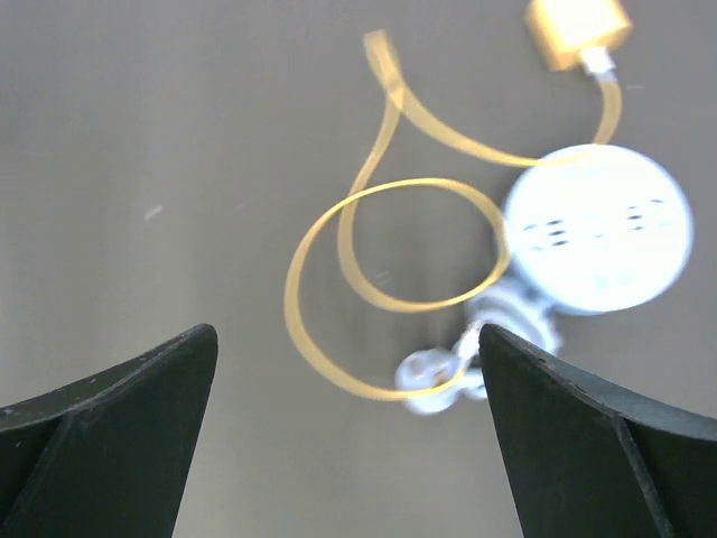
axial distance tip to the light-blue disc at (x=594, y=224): 100 mm
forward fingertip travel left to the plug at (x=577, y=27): 215 mm
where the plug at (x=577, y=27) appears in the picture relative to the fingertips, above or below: above
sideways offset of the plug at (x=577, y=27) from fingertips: 143 mm right
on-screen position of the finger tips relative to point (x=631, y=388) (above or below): above
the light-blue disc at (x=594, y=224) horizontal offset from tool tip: 139 mm right
